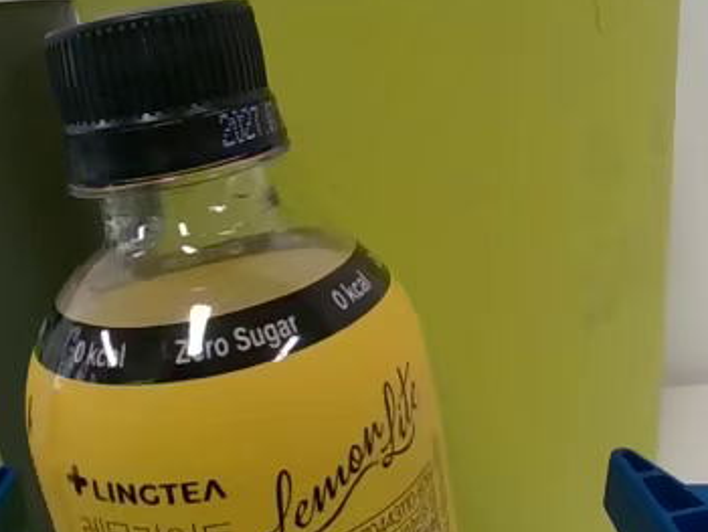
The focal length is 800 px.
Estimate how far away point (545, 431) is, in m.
0.234
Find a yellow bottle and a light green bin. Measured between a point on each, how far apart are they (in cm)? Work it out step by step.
Yellow bottle: at (239, 466), depth ≈ 9.7 cm
Light green bin: at (500, 94), depth ≈ 19.3 cm
Difference across the image ≈ 8.4 cm
Depth difference = 19.3 − 9.7 = 9.6 cm
Distance = √(difference across the image² + depth difference²) = √(8.4² + 9.6²) = 12.8 cm
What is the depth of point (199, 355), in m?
0.099
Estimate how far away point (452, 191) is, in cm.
20.2
